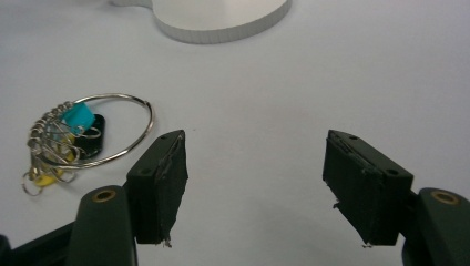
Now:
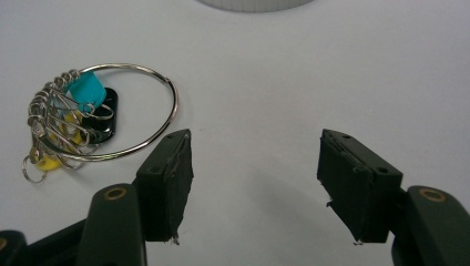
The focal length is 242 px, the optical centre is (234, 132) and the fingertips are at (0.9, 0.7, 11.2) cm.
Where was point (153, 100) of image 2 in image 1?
[134, 120]
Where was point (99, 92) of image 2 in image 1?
[88, 118]
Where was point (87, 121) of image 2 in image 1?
[78, 141]
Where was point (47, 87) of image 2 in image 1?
[45, 116]
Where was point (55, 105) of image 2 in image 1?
[52, 131]
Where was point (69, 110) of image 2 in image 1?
[63, 133]
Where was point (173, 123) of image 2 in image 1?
[149, 136]
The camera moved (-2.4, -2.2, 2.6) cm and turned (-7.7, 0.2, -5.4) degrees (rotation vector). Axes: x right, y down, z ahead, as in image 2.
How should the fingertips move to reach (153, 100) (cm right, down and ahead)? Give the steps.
Same point in image 1: (134, 120)
Lens distortion: small
With the camera's turn undone = (134, 120) rotated by (7.7, -0.2, 5.4) degrees = (134, 77)
Parallax in y = 77 - 100 = -23 px
Pixels from centre = 77 - 132 = -55 px
Depth = (focal length * move down - pixels from centre * move ahead) / parallax = (242 * (-2.2) - (-55) * 2.6) / (-23) = (-532.4 - (-143)) / (-23) = -389.4 / (-23) = 16.9 cm
Right of the camera = (x - centre x) * depth / focal length = (153 - 234) * 16.9 / 242 = -5.7 cm
Down from the camera = (y - centre y) * depth / focal length = (100 - 132) * 16.9 / 242 = -2.2 cm
From the fingertips = (right, down, depth) - fingertips = (-5.7, -2.2, 16.9) - (0.9, 0.7, 11.2) = (-6.6, -2.9, 5.7) cm
Would closing now pinch that exact spot? no
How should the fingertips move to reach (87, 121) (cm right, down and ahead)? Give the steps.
Same point in image 1: (78, 141)
Lens distortion: small
With the camera's turn undone = (78, 141) rotated by (7.7, -0.2, 5.4) degrees = (77, 93)
Parallax in y = 93 - 121 = -28 px
Pixels from centre = 93 - 132 = -39 px
Depth = (focal length * move down - pixels from centre * move ahead) / parallax = (242 * (-2.2) - (-39) * 2.6) / (-28) = (-532.4 - (-101.4)) / (-28) = -431 / (-28) = 15.4 cm
Right of the camera = (x - centre x) * depth / focal length = (87 - 234) * 15.4 / 242 = -9.4 cm
Down from the camera = (y - centre y) * depth / focal length = (121 - 132) * 15.4 / 242 = -0.7 cm
From the fingertips = (right, down, depth) - fingertips = (-9.4, -0.7, 15.4) - (0.9, 0.7, 11.2) = (-10.3, -1.4, 4.2) cm
Would closing now pinch that exact spot? no
